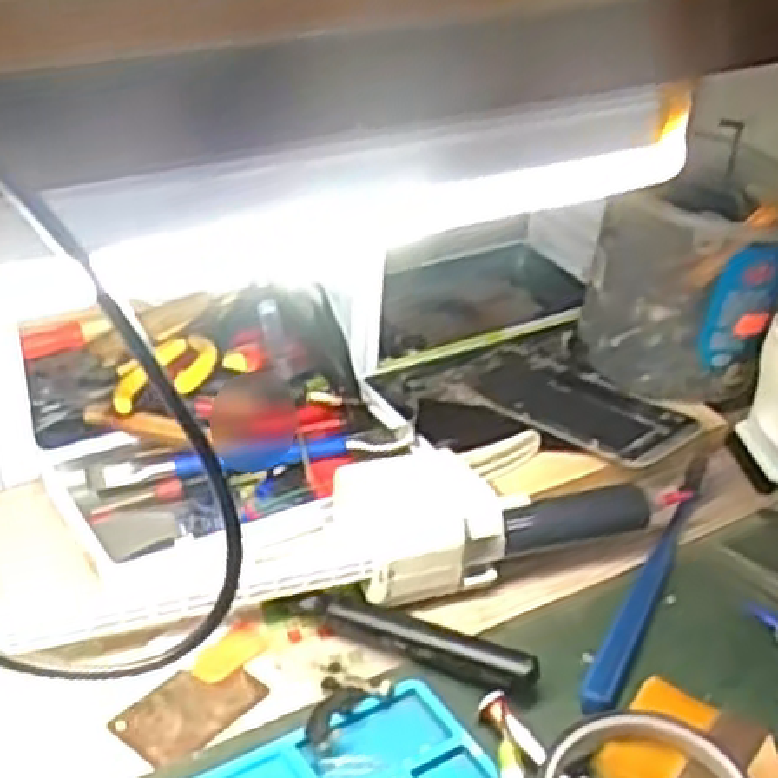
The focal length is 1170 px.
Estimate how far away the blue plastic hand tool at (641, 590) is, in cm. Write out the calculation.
Edges: (702, 454), (591, 713)
Actual size across the line of sight: about 13.6 cm
Size in pixels = sqrt((702 - 591)^2 + (713 - 454)^2) = 282 px
Depth = focal length * actual size / size in pixels = 1170 * 13.6 / 282 = 56.4 cm
